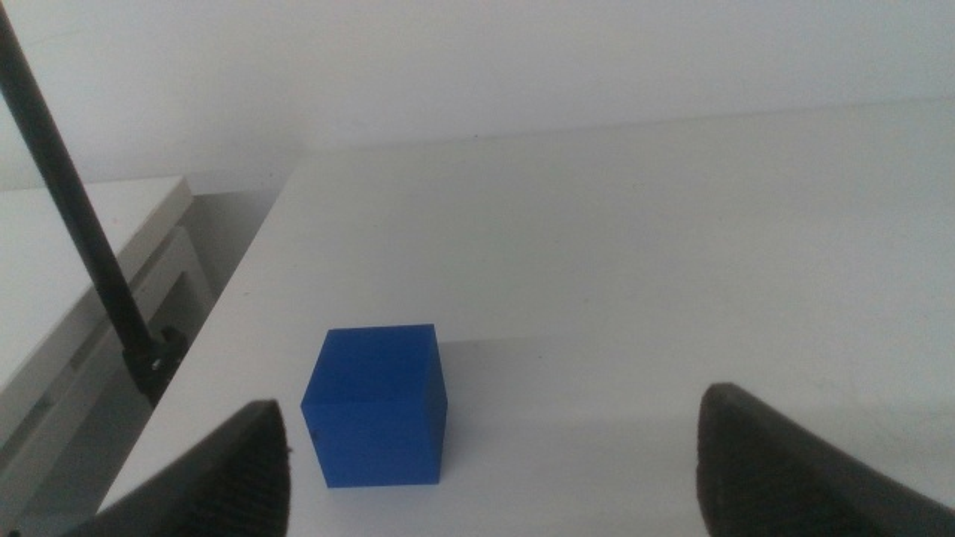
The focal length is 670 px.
Work out how far left or right the black rod at column 75, row 224 is from the claw. (Unit: cm)
Answer: Left: 23.9 cm.
How far past the fingertips, in the pointing direction, is the blue cube at column 378, row 406 (cm)?
Answer: About 11.7 cm.
do i go right to grab the blue cube at column 378, row 406?
Answer: No.
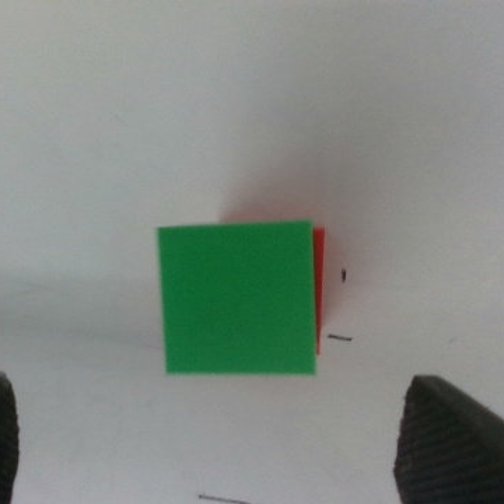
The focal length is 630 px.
Work out how far left or right the green cube at column 238, row 300 is from the claw. (Unit: cm)
Answer: Right: 1.6 cm.
How far past the fingertips, in the pointing direction, is the green cube at column 238, row 300 (cm)?
Answer: About 10.1 cm.
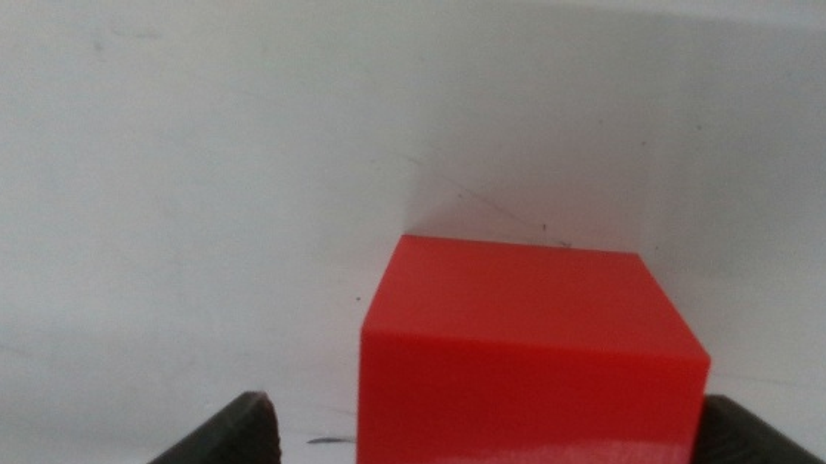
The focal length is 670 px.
Work out how far left or right the red cube at column 529, row 368 is from the claw. (Unit: cm)
Answer: Right: 0.7 cm.
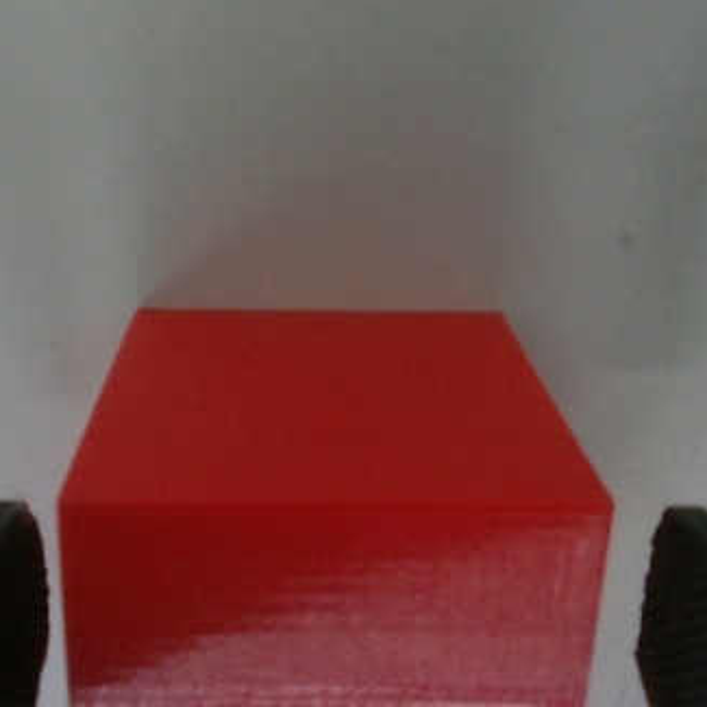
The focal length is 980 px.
Work out how far left or right the red cube at column 336, row 494 is from the claw. (Unit: cm)
Answer: Left: 0.2 cm.
